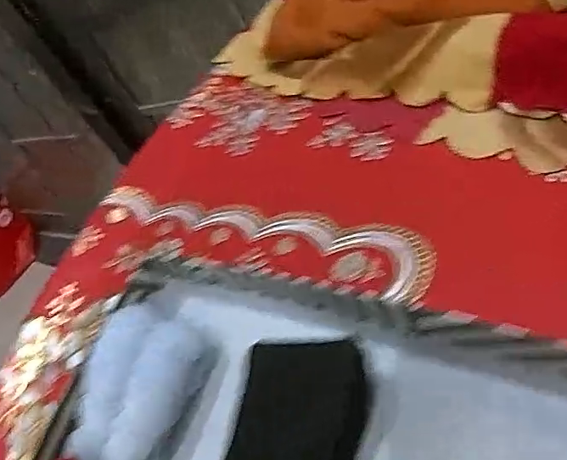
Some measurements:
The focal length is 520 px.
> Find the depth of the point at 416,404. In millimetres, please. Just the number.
183
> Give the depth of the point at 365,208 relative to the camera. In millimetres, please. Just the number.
271
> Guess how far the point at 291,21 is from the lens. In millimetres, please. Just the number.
403
